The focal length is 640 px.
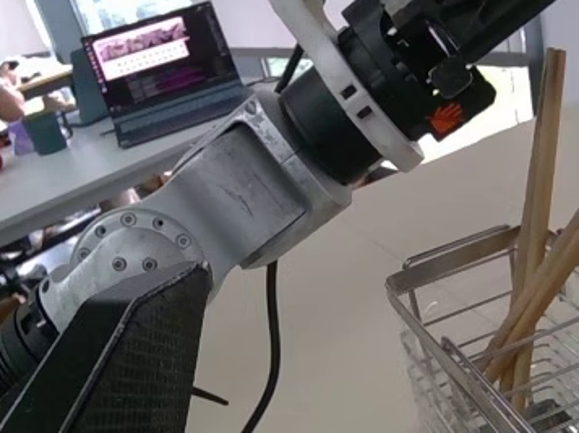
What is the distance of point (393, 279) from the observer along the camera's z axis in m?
0.293

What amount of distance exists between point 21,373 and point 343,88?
0.169 m

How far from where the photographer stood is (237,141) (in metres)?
0.247

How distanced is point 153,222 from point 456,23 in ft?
0.429

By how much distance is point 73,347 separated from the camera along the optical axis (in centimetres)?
6.9

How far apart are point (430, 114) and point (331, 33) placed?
0.149 feet

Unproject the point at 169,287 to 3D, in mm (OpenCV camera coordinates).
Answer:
(-16, 10, 86)

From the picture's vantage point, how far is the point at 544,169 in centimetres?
29.1

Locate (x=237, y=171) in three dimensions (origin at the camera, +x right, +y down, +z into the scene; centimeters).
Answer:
(-1.9, -1.7, 24.7)

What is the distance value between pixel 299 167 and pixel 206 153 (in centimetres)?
3.6

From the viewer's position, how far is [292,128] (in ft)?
0.816

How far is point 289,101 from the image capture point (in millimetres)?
250

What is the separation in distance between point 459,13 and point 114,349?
173 mm

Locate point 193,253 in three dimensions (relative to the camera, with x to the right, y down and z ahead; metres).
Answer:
(-0.036, 0.015, 0.251)

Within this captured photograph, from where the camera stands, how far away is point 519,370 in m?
0.289

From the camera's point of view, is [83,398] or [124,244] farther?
[124,244]

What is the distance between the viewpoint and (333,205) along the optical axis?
0.809 ft

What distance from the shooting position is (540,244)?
29.0 cm

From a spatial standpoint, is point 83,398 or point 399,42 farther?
point 399,42

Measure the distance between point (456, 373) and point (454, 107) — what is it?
95 millimetres

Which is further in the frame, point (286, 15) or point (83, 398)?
point (286, 15)
